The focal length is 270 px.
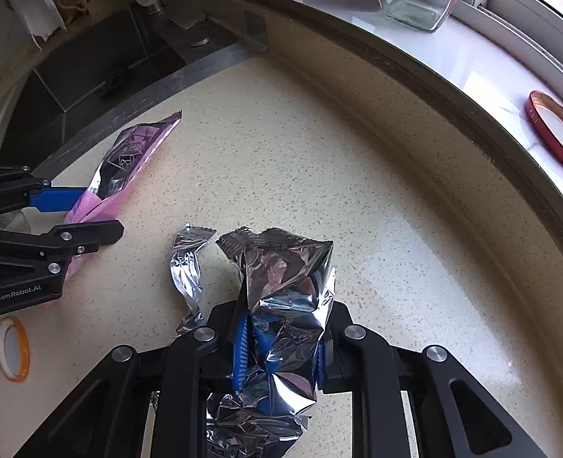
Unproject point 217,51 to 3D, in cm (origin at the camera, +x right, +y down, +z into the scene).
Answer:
(-6.9, -19.2, 24.4)

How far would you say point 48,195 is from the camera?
0.468 ft

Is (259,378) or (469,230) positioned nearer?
(259,378)

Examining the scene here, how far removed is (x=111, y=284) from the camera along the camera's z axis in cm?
14.7

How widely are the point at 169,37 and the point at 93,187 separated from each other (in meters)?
0.27

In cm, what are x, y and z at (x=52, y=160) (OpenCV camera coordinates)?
(-24.2, -6.8, 20.4)

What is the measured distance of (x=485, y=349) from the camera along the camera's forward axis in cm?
11.1

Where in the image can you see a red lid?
[559,133]

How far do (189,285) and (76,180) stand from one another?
0.529 ft

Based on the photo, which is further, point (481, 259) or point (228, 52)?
point (228, 52)

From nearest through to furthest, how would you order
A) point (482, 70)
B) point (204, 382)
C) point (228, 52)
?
point (204, 382), point (482, 70), point (228, 52)

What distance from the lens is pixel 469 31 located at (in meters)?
0.14

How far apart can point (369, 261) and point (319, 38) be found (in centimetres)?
16.1

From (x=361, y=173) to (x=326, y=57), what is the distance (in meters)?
0.10

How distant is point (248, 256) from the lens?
0.11 metres

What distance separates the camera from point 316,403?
11.3cm

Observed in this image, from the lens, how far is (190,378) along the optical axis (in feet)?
0.20

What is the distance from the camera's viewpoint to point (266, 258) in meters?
0.10

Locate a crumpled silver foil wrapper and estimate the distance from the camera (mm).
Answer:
(279, 280), 93 mm
